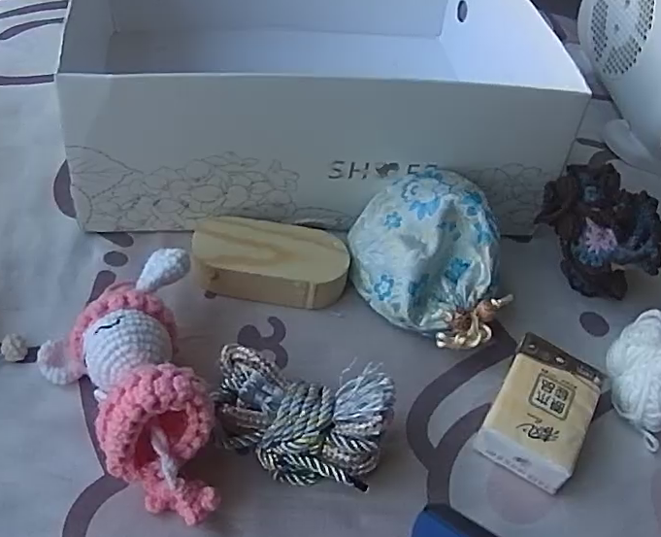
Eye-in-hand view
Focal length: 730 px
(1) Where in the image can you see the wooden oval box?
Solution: (272, 260)
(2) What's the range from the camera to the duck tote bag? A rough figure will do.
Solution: This image doesn't seem to have a duck tote bag in it.
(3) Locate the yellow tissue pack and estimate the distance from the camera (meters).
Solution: (544, 411), 0.36 meters
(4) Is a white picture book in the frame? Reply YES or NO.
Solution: NO.
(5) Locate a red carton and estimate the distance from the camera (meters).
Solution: I'd need a view that shows the red carton, and this one doesn't.
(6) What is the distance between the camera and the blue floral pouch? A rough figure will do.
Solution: Roughly 0.40 meters.
